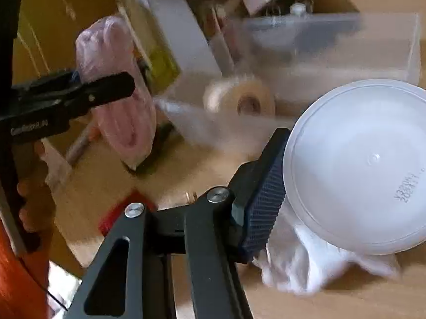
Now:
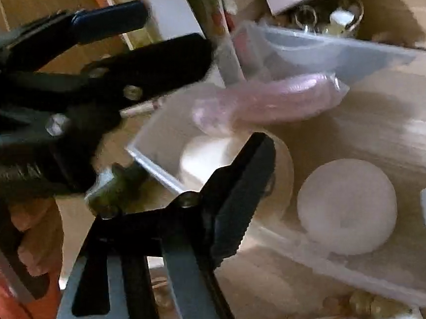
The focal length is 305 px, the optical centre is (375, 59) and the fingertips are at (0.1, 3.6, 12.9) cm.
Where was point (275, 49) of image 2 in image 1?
[254, 36]
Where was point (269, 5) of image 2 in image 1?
[247, 8]
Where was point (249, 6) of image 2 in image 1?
[234, 11]
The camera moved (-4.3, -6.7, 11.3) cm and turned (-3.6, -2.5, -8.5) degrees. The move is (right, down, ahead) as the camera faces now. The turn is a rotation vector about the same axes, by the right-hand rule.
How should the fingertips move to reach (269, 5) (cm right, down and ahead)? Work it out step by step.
Match in image 1: (247, 8)
Lens distortion: too large to triangulate
Depth ≈ 28.9 cm
Right of the camera ≈ -10.7 cm
Down from the camera ≈ -5.4 cm
From the fingertips = (right, down, depth) − fingertips = (-10.7, -5.4, 28.9) − (0.1, 3.6, 12.9) = (-10.8, -9.0, 16.0) cm
If I closed now, would that point be between the fingertips? no
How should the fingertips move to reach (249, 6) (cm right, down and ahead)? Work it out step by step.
Match in image 1: (234, 11)
Lens distortion: too large to triangulate
Depth ≈ 28.2 cm
Right of the camera ≈ -12.6 cm
Down from the camera ≈ -5.3 cm
From the fingertips = (right, down, depth) − fingertips = (-12.6, -5.3, 28.2) − (0.1, 3.6, 12.9) = (-12.7, -8.9, 15.3) cm
If I closed now, would that point be between the fingertips? no
